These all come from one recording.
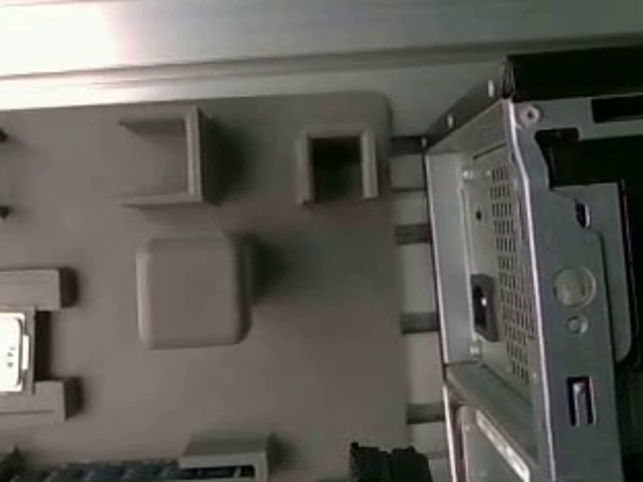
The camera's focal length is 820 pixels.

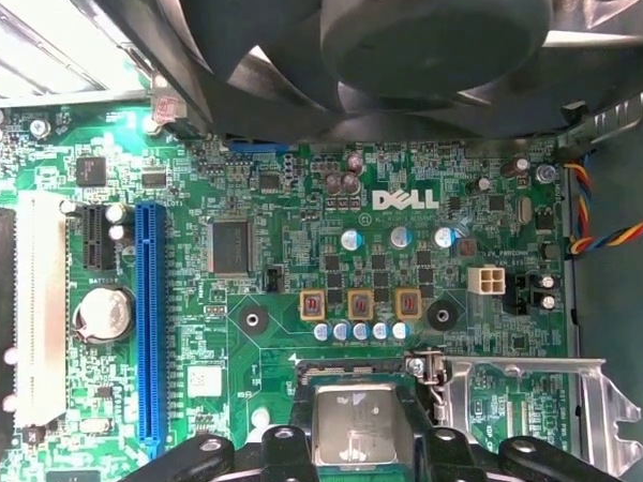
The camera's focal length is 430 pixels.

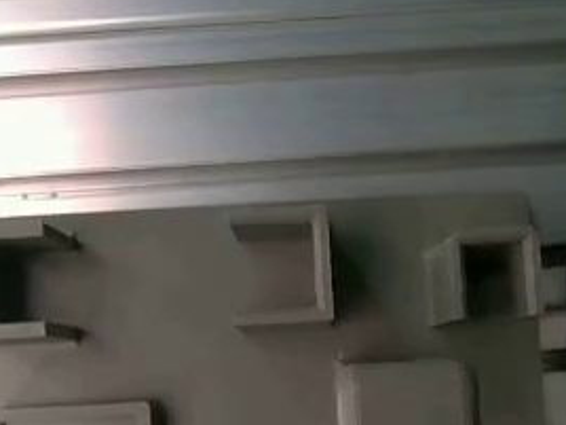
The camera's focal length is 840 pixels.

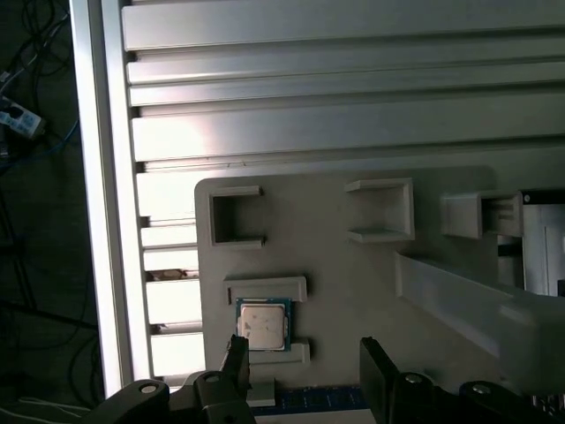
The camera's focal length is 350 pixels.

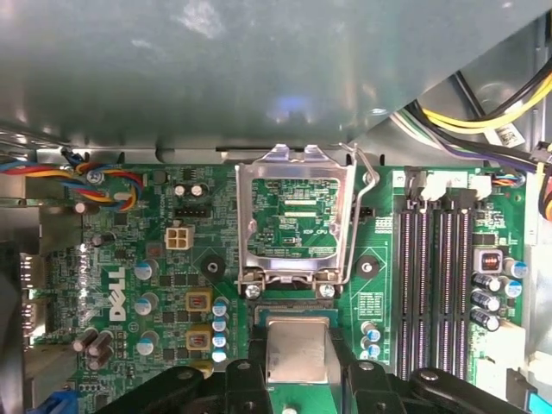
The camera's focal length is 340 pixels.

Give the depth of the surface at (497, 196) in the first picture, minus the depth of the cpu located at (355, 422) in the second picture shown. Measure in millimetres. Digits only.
137
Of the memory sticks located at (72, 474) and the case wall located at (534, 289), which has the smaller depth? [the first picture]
case wall
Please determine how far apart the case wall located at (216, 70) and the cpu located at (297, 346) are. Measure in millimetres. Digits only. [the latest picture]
131
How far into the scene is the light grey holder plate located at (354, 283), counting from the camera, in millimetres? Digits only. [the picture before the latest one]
253
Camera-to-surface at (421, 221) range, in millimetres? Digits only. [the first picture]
367
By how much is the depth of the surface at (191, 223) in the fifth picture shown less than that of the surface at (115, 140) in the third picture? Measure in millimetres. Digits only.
165
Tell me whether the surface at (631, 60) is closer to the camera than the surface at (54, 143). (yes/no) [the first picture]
yes
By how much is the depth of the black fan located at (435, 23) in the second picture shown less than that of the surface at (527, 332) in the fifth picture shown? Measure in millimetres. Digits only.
119
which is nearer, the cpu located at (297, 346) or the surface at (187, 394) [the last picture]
surface at (187, 394)
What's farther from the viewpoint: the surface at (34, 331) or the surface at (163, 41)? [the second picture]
surface at (34, 331)
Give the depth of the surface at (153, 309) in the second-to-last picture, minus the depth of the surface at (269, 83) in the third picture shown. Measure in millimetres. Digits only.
-74
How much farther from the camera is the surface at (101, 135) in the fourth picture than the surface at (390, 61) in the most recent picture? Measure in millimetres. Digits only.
188
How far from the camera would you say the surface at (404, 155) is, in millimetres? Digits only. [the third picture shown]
325
